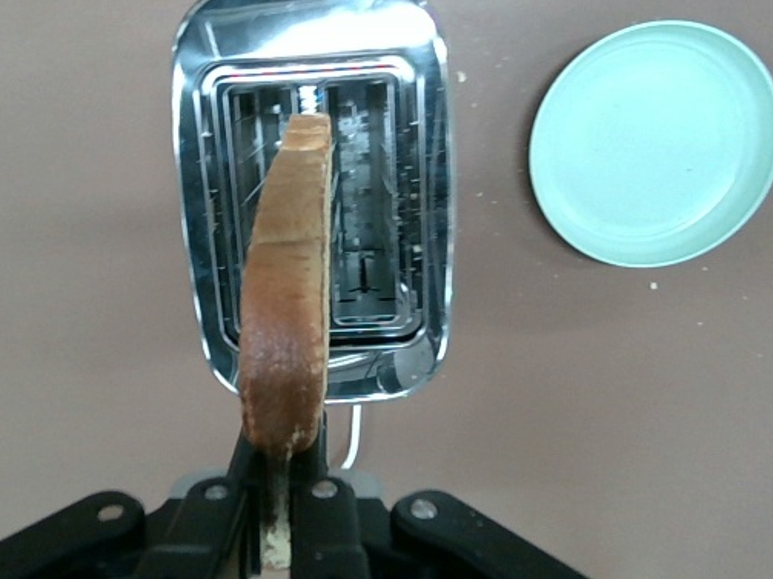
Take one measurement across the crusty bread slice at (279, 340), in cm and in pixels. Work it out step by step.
Real size ≈ 2.0 cm
Edge pixels: (238, 339), (328, 342)
Apparent size = √((328 - 238)² + (342 - 339)²) = 90 px
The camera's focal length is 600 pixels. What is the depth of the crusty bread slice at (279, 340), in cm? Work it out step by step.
Distance from the camera = focal length × real size / apparent size = 600 × 2.0 / 90 = 13.3 cm
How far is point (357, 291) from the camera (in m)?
0.359
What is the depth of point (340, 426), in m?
0.564
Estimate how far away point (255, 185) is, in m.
0.336
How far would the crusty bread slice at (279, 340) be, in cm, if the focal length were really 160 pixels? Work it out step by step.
Distance from the camera = focal length × real size / apparent size = 160 × 2.0 / 90 = 3.6 cm
